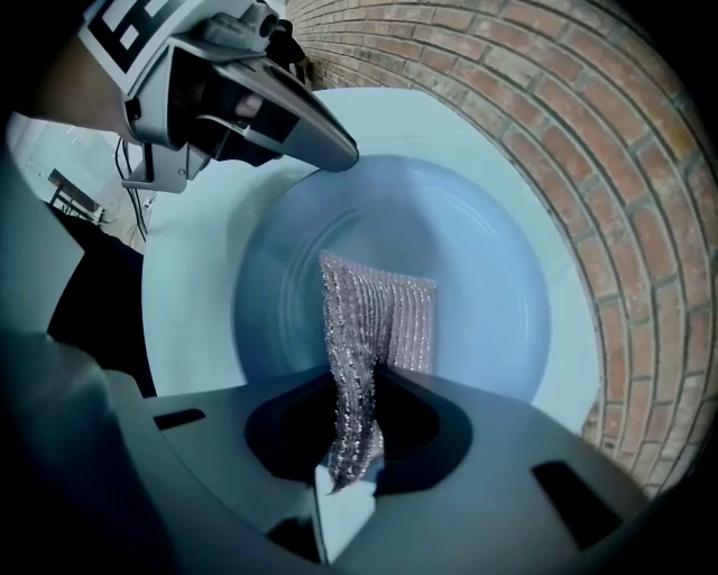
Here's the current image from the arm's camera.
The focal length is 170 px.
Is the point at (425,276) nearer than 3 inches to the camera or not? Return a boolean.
False

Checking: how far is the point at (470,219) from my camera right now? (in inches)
5.6 inches.

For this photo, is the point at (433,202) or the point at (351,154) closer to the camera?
The point at (351,154).

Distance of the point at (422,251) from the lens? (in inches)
5.6 inches.

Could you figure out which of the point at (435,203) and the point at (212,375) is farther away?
The point at (435,203).

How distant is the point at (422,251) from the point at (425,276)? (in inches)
0.9 inches.

